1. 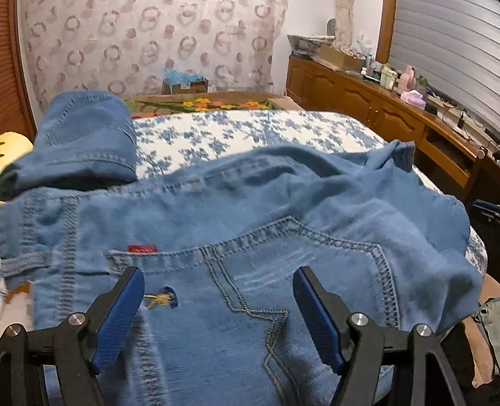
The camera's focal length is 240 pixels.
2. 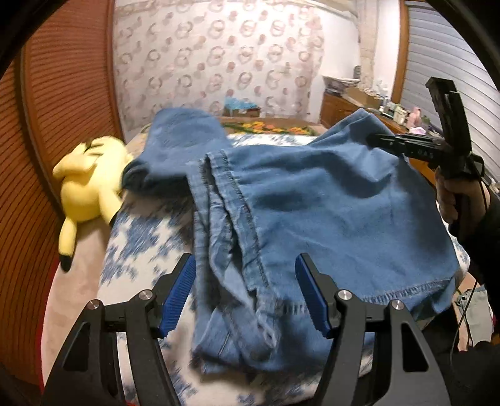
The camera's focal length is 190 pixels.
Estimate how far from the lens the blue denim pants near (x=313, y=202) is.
16.8 cm
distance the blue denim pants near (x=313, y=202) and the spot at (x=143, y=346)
16.4 cm
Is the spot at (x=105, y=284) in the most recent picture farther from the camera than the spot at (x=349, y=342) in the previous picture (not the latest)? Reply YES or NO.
YES
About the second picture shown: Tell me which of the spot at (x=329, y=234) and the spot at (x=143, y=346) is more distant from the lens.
the spot at (x=329, y=234)
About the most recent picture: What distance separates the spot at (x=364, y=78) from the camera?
142.6 cm
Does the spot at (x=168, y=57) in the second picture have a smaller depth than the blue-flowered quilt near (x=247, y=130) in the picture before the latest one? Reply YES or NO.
NO
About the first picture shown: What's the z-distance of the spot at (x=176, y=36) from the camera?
156.9 cm
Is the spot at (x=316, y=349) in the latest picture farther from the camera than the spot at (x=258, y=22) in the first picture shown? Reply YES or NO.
NO
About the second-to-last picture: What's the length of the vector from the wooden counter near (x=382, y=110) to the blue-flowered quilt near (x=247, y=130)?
131.9 cm
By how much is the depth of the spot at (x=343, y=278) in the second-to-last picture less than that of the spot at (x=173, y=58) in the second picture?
121.9 cm
